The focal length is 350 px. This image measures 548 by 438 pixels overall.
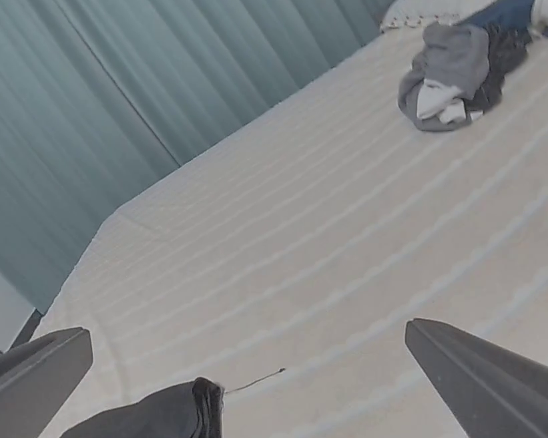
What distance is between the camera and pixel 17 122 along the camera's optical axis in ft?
5.270

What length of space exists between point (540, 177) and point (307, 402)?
390mm

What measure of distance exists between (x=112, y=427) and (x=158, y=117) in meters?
1.587

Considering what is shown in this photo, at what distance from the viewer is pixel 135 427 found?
41.6 centimetres

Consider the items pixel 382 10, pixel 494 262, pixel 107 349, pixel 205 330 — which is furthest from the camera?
pixel 382 10

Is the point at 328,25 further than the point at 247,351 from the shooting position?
Yes

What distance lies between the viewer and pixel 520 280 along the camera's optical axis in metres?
0.323

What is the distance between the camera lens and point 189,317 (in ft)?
1.974

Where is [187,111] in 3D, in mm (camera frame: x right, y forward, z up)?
(-456, 1730, 559)

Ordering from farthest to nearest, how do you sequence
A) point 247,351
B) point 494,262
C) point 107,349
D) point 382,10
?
point 382,10 > point 107,349 > point 247,351 > point 494,262

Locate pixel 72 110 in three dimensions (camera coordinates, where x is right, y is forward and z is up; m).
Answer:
(-1.101, 1.634, 0.565)

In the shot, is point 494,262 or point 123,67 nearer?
point 494,262

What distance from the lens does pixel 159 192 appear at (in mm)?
1423

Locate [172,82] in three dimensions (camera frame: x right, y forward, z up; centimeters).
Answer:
(-52.1, 164.3, 69.6)

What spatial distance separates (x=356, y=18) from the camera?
5.255ft

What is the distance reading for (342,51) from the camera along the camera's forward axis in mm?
1674

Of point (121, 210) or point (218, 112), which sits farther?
point (218, 112)

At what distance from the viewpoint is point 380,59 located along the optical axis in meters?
1.104

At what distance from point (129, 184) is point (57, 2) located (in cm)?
108.8

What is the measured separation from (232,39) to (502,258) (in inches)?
63.22

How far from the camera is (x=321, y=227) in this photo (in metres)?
0.600

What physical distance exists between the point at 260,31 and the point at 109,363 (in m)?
1.573

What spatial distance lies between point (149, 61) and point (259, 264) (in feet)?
4.696
